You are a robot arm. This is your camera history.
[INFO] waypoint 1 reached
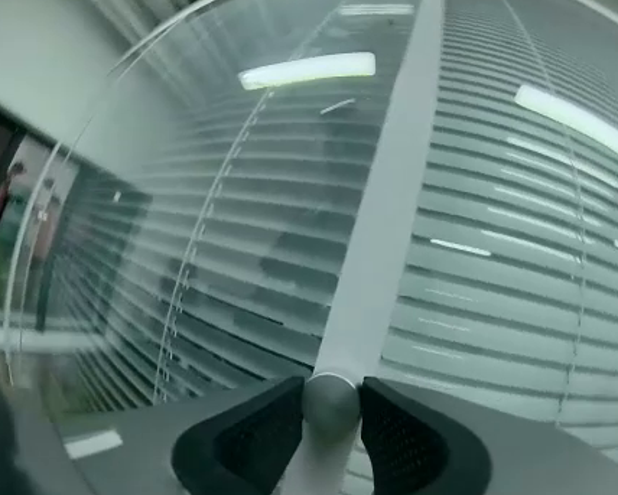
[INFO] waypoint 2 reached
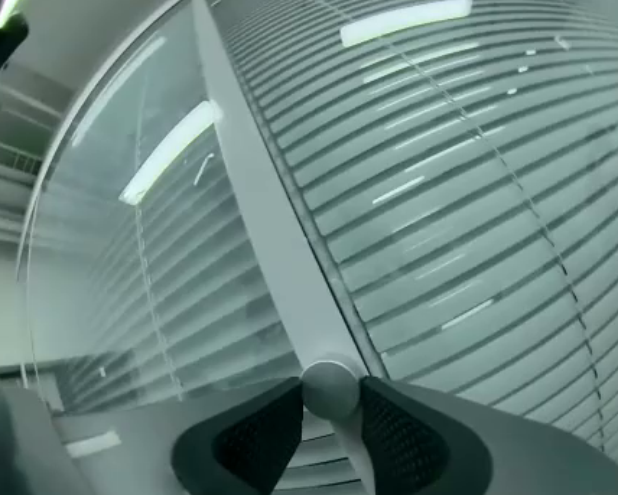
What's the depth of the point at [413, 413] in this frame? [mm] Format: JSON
{"estimate_mm": 52}
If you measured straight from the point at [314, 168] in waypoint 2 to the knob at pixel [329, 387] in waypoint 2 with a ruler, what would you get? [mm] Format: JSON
{"estimate_mm": 144}
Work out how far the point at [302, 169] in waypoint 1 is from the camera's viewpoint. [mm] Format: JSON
{"estimate_mm": 183}
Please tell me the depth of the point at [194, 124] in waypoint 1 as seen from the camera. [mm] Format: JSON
{"estimate_mm": 277}
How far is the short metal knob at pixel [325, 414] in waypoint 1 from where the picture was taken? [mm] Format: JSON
{"estimate_mm": 92}
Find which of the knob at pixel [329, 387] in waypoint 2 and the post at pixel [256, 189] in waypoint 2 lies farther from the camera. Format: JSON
{"estimate": "post"}
